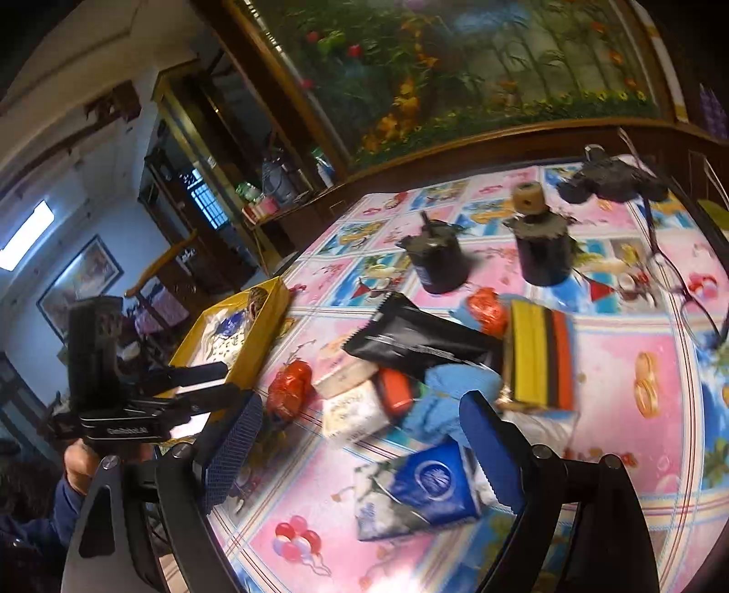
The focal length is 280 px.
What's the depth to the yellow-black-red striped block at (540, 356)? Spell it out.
Fifteen centimetres

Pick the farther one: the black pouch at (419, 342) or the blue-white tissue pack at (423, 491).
The black pouch

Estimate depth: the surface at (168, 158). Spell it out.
Two hundred eighty-one centimetres

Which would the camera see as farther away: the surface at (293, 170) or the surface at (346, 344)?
The surface at (293, 170)

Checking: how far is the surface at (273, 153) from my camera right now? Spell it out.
One hundred seventy-nine centimetres

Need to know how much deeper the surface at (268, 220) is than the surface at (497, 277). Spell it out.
One hundred sixty-seven centimetres

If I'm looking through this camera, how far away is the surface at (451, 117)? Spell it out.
One hundred four centimetres

